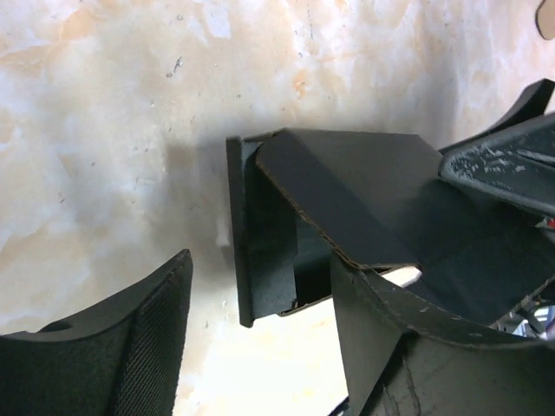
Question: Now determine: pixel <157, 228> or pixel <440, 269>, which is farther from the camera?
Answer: Pixel <157, 228>

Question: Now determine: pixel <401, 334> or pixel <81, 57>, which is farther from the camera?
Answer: Pixel <81, 57>

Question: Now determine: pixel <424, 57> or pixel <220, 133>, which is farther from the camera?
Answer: Pixel <424, 57>

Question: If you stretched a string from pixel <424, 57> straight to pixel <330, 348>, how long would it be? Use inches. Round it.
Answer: 9 inches

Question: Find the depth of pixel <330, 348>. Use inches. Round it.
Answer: 10 inches

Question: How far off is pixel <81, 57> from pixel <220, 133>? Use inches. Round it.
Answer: 3 inches

